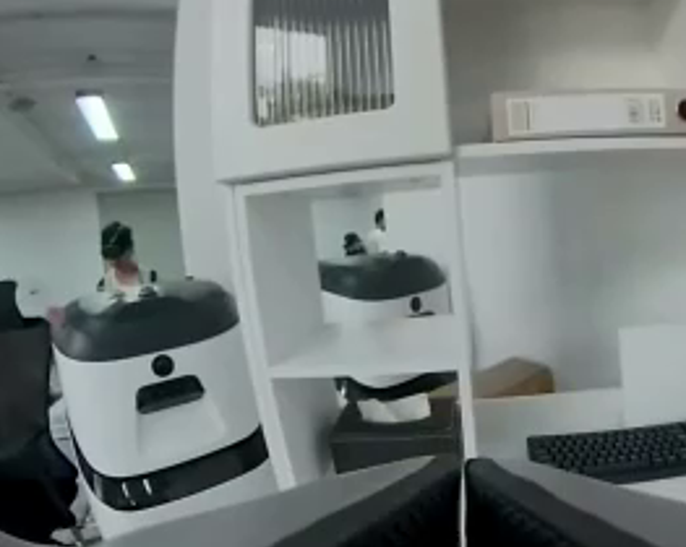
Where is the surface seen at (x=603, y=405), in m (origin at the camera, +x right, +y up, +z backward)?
(0.477, -0.258, -0.613)

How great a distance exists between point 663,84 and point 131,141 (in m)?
4.360

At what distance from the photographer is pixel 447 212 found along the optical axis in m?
0.443

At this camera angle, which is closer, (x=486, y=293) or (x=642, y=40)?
(x=642, y=40)

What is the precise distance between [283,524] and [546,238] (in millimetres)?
1237

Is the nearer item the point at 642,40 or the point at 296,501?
the point at 296,501

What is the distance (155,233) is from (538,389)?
5.035m

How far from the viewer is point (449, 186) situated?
0.435 metres

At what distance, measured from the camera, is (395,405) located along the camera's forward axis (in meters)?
0.640

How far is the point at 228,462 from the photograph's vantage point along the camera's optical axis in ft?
3.413

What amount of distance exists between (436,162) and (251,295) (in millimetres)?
292

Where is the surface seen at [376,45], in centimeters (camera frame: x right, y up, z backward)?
(2.9, 26.7, -42.6)

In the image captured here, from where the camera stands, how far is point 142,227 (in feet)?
16.647

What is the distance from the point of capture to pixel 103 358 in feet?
2.989

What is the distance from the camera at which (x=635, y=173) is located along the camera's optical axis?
0.813m

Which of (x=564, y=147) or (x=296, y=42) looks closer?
(x=564, y=147)

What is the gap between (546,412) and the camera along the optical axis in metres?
0.647

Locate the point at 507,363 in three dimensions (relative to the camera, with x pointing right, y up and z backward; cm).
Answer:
(56.5, -32.5, -128.4)

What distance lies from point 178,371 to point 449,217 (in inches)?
31.97

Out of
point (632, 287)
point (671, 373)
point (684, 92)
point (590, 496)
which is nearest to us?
point (590, 496)

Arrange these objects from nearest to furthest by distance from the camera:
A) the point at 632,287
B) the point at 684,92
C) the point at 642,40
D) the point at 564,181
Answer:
the point at 684,92, the point at 642,40, the point at 632,287, the point at 564,181

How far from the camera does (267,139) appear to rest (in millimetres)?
477

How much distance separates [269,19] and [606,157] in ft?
1.539
